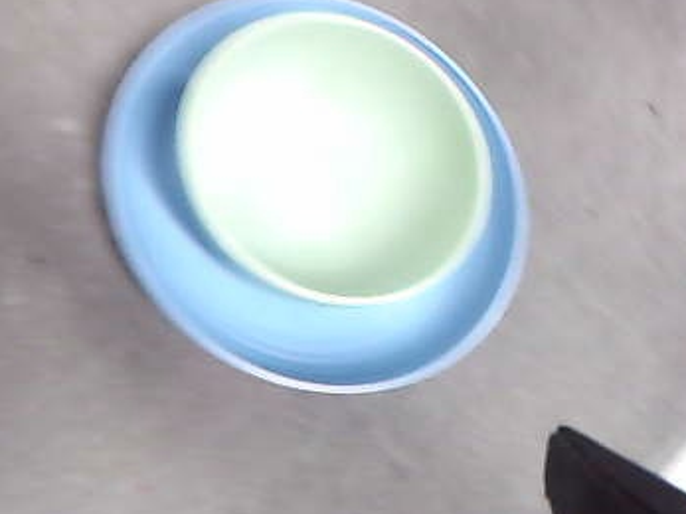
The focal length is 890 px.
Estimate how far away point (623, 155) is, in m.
0.489
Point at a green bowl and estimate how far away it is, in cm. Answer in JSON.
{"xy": [333, 153], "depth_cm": 45.3}
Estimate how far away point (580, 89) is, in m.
0.499
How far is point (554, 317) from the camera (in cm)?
44.8
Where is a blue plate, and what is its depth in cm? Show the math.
Position in the image: (293, 341)
Edges: (158, 37), (469, 349)
Apparent span = √((469 − 158)² + (349 − 37)²) = 441 px
True span ≈ 20.4 cm
Depth = focal length × true span / apparent span = 890 × 20.4 / 441 = 41.2 cm
